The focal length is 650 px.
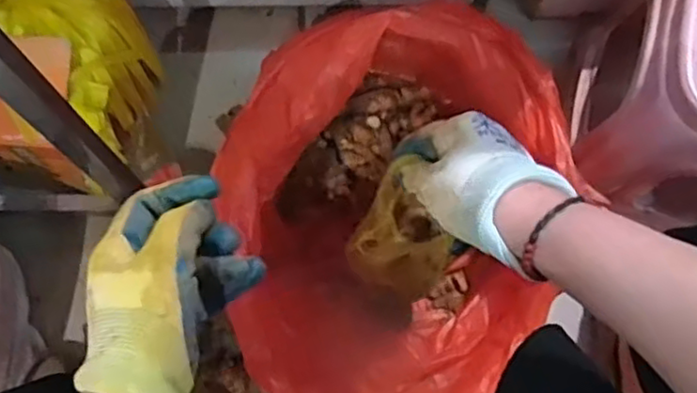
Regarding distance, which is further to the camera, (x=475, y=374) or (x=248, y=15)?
(x=248, y=15)

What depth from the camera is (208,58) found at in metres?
0.875

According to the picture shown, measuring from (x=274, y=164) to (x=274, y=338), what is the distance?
15.4cm

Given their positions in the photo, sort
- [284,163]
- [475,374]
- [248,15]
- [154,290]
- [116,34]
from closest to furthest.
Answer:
[154,290] → [284,163] → [475,374] → [116,34] → [248,15]

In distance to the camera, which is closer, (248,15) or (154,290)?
(154,290)

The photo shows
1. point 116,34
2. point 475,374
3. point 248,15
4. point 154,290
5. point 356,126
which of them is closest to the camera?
point 154,290

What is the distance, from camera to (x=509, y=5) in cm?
91.5

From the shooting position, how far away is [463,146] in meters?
0.398

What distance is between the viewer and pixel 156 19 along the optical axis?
2.903 ft

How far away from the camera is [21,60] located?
445mm

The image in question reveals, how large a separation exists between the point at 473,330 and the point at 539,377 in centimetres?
29.6

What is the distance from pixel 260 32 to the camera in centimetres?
89.6

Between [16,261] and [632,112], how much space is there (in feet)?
2.322

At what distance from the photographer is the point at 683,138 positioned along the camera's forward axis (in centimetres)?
63.1

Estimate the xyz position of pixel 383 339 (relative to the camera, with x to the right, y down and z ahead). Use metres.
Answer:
(0.039, 0.160, 0.732)

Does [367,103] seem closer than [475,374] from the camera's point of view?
No

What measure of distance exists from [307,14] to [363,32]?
34.2 cm

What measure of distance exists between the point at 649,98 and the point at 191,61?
0.575m

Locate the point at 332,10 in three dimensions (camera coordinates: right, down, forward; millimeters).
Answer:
(-24, -261, 920)

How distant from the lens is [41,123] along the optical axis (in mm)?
520

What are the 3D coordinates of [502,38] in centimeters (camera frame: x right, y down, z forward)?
(15.0, -15.5, 64.9)

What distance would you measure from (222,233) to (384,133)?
47.1 centimetres

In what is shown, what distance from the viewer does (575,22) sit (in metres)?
0.885
